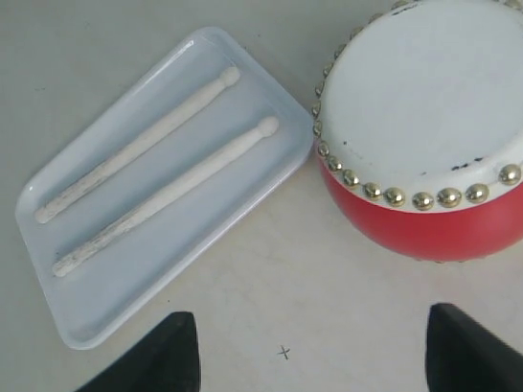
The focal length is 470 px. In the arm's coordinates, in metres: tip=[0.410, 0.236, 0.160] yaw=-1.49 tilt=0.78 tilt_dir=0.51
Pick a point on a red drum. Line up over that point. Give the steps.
Red drum: pixel (449, 130)
Where the gripper would land: (417, 364)
Gap right in the picture ≈ 0.036 m
Gap up in the picture ≈ 0.095 m
Picture right, in the arm's axes = (cos(yaw), sin(yaw)) = (cos(-1.49), sin(-1.49)) = (0.081, -0.997)
Picture up, in the arm's axes = (-sin(yaw), cos(yaw)) = (0.997, 0.081)
Move = gap right × picture right + gap up × picture up = 0.036 × (0.081, -0.997) + 0.095 × (0.997, 0.081) = (0.098, -0.028) m
New position = tip + move = (0.410, 0.236) + (0.098, -0.028) = (0.508, 0.208) m
Distance to move = √(0.098² + (-0.028)²) = 0.102 m
Already lined up (within 0.02 m)? 0.102 ≥ 0.02, so no
